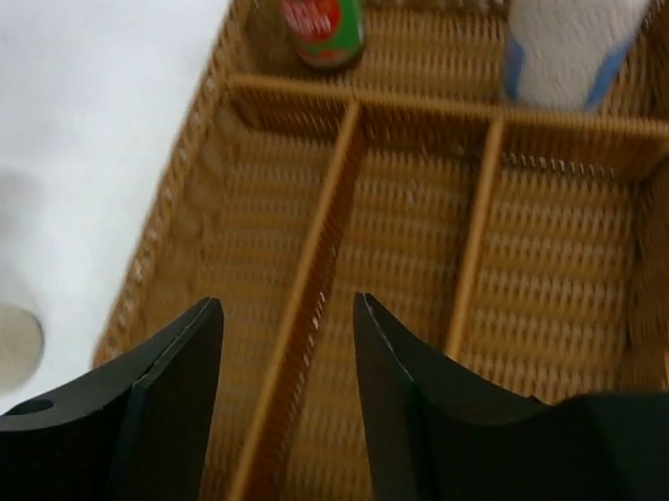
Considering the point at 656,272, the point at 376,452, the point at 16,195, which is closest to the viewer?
the point at 376,452

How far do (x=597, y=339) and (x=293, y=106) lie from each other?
22.8 centimetres

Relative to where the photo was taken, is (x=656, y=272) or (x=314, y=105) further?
(x=314, y=105)

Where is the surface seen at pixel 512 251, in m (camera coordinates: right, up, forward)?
(0.107, 0.000, 0.314)

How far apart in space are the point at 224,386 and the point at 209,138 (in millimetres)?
160

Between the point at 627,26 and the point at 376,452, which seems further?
the point at 627,26

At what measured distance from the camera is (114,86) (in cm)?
42.6

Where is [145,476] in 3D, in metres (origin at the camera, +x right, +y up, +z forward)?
(-0.030, -0.036, 0.081)

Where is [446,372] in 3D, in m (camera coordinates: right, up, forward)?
(0.019, -0.021, 0.089)

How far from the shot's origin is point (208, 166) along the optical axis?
339 mm

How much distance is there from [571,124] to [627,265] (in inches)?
3.47

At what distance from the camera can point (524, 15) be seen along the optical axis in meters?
0.240

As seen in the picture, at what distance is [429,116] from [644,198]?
0.133 metres

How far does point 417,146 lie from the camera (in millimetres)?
340

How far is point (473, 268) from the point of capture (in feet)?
0.869

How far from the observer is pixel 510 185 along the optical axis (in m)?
0.329

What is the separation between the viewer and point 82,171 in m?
0.404

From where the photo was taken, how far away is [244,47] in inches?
13.82

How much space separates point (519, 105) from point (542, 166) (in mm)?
46

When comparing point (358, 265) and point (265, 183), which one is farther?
point (265, 183)

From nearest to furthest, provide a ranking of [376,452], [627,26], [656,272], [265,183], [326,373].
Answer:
[376,452]
[627,26]
[656,272]
[326,373]
[265,183]

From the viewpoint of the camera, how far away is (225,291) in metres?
0.340

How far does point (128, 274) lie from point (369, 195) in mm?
160
